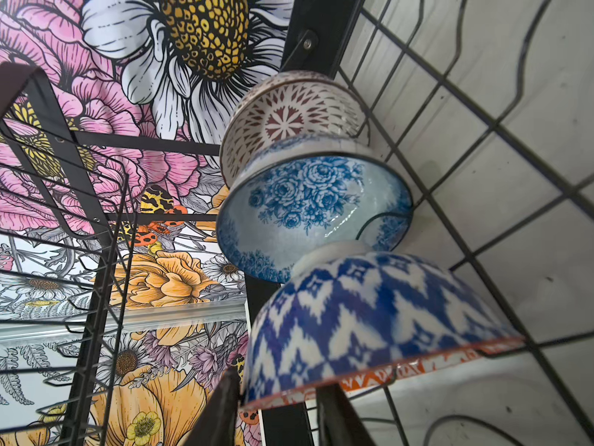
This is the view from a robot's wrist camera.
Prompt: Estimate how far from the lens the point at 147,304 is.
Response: 60.3 cm.

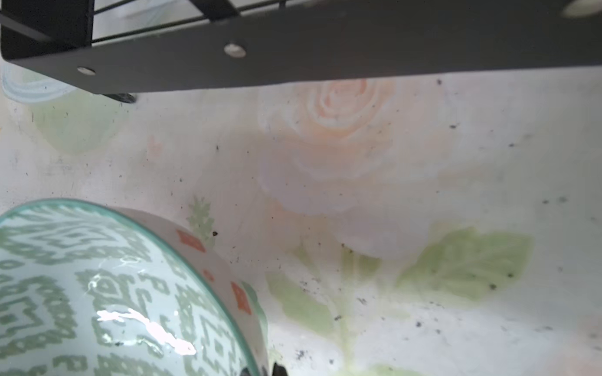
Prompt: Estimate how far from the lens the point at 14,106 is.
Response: 27.3 cm.

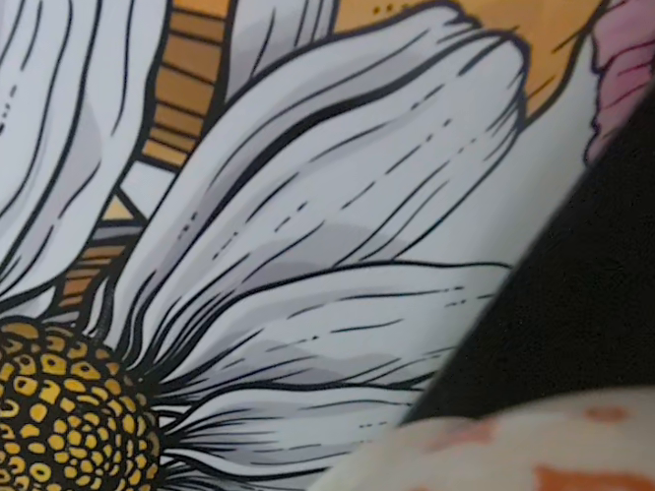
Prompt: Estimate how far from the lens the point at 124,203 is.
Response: 16.6 cm.

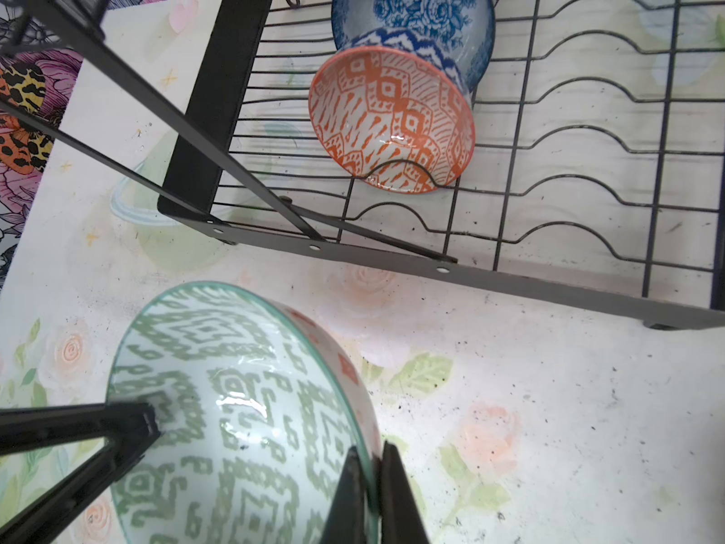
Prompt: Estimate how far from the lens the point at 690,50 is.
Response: 21.5 cm.

